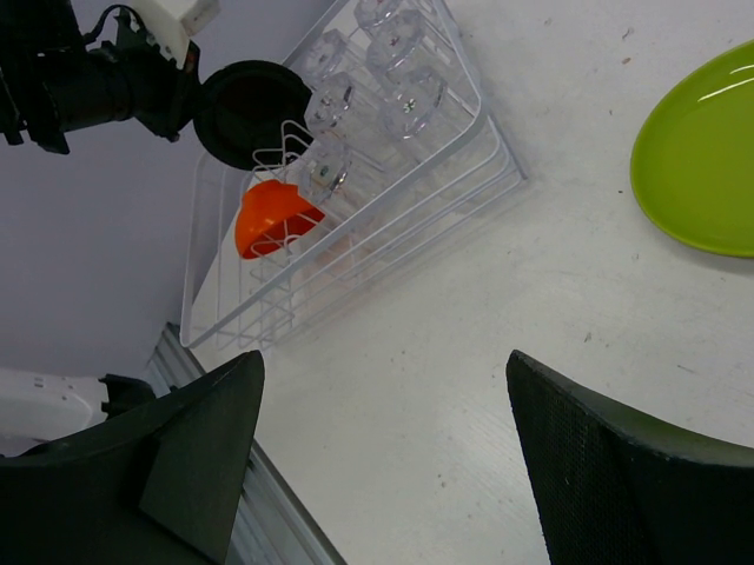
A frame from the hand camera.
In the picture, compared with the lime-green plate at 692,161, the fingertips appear lower.
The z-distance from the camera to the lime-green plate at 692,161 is 30.4 cm.
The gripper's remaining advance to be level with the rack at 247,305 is 19.5 cm.
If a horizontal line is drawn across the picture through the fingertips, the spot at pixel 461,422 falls below it.
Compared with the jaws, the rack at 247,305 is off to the left.
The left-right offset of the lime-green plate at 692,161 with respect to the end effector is 20.4 cm right.
